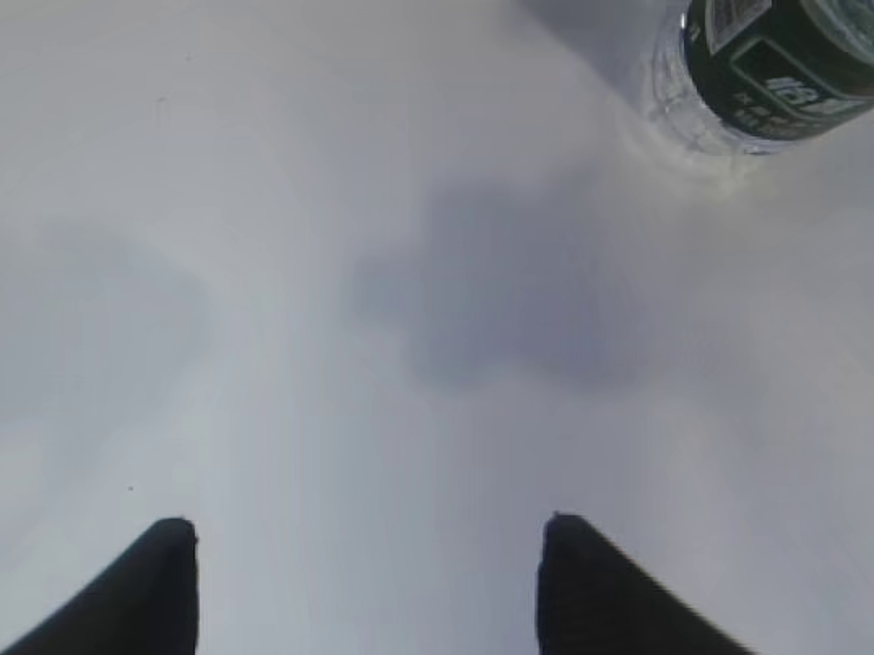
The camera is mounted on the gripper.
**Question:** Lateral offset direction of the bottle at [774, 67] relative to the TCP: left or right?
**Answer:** Right

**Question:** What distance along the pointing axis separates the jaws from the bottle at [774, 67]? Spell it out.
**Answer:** One hundred eighteen millimetres

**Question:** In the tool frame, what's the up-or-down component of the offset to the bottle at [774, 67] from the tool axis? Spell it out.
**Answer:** Seventy millimetres up

